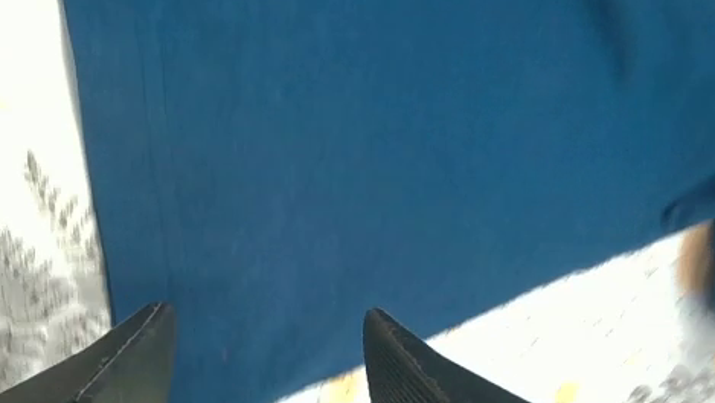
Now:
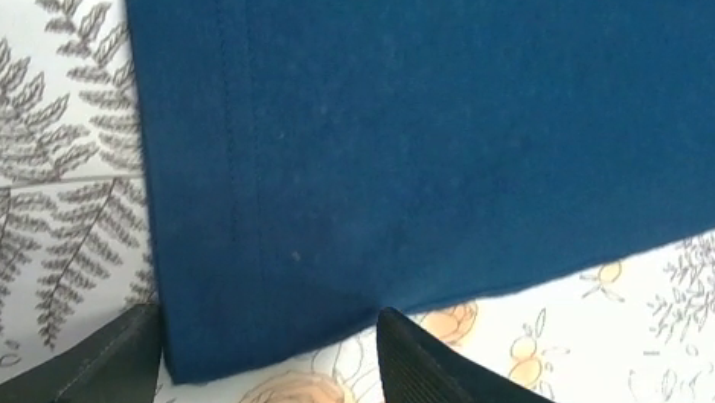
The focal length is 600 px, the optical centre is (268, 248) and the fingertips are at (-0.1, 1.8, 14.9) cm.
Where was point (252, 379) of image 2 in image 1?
out of view
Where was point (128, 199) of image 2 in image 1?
[98, 326]
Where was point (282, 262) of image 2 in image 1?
[214, 358]
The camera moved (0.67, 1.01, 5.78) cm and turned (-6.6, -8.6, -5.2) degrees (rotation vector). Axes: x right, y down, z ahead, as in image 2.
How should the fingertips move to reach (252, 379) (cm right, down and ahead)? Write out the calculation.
Match in image 1: out of view, so can't triangulate
Depth: about 16.6 cm
Right of the camera = (x - centre x) * depth / focal length = (252 - 268) * 16.6 / 600 = -0.4 cm
Down from the camera = (y - centre y) * depth / focal length = (379 - 248) * 16.6 / 600 = 3.6 cm
From the fingertips = (right, down, depth) - fingertips = (-0.4, 3.6, 16.6) - (-0.1, 1.8, 14.9) = (-0.3, 1.8, 1.7) cm
Is that point where the fingertips would close? no
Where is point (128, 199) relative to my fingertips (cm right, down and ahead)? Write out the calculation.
Match in image 1: (98, 326)
Lens distortion: small
With the camera's turn undone = (98, 326) rotated by (6.6, 8.6, 5.2) degrees = (190, 244)
Shift in x = 190 - 128 = 62 px
Pixels from centre = 190 - 268 = -78 px
Depth = (focal length * move right - pixels from centre * move ahead) / shift = (600 * 0.67 - (-78) * 5.78) / 62 = (402 - (-450.84)) / 62 = 852.84 / 62 = 13.8 cm
Right of the camera = (x - centre x) * depth / focal length = (128 - 268) * 13.8 / 600 = -3.2 cm
Down from the camera = (y - centre y) * depth / focal length = (199 - 248) * 13.8 / 600 = -1.1 cm
From the fingertips = (right, down, depth) - fingertips = (-3.2, -1.1, 13.8) - (-0.1, 1.8, 14.9) = (-3.1, -2.9, -1.1) cm
Is that point where the fingertips would close? no
